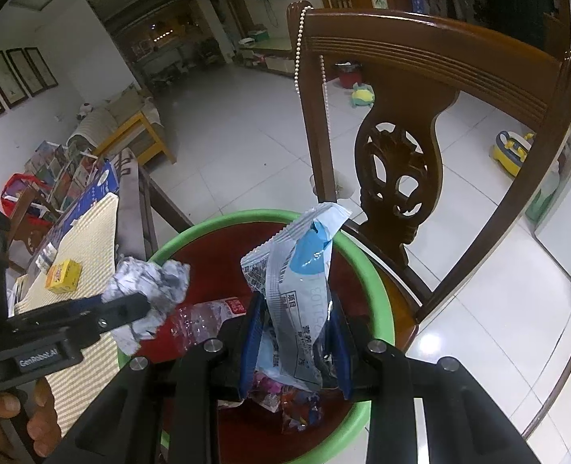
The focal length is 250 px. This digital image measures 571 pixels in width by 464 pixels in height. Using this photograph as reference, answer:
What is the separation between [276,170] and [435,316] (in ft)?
3.98

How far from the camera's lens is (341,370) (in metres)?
0.07

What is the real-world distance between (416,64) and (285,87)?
250.2 centimetres

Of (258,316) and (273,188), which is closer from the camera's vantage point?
(258,316)

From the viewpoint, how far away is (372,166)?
393 mm

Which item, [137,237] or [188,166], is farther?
[188,166]

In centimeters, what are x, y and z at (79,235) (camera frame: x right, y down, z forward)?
(-51.2, 0.3, 45.6)

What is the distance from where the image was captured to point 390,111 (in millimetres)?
294

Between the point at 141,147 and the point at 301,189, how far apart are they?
1556 mm

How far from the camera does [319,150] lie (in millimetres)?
473

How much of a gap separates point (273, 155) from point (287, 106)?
2.352 ft

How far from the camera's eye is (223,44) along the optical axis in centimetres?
362.8

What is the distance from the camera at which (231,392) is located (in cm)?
6.2

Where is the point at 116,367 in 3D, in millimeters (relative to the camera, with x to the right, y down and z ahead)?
(-225, 176, 233)

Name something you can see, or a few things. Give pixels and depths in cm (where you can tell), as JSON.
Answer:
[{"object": "wooden chair", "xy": [405, 157], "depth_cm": 31.7}, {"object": "yellow box", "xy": [63, 275]}]

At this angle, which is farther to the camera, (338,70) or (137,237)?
(338,70)

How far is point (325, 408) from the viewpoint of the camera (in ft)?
0.69

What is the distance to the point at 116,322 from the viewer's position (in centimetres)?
12.3
